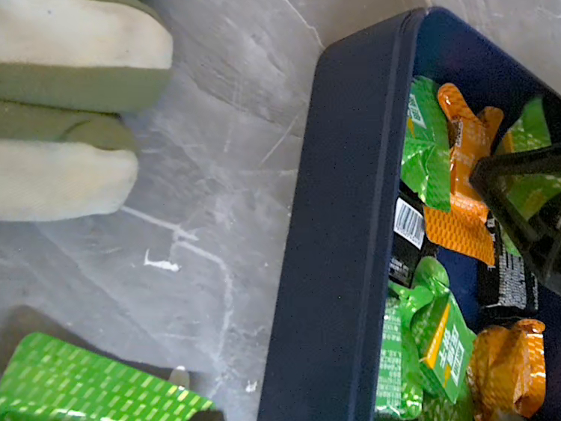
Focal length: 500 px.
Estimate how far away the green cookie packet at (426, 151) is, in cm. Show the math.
Real span ≈ 6.0 cm
Edge pixels: (426, 78), (426, 204)
Span in the image = 204 - 78 = 126 px
Depth = focal length × real span / span in the image = 500 × 6.0 / 126 = 23.8 cm
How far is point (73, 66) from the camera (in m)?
0.156
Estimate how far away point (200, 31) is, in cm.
19.8
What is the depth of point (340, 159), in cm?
20.4
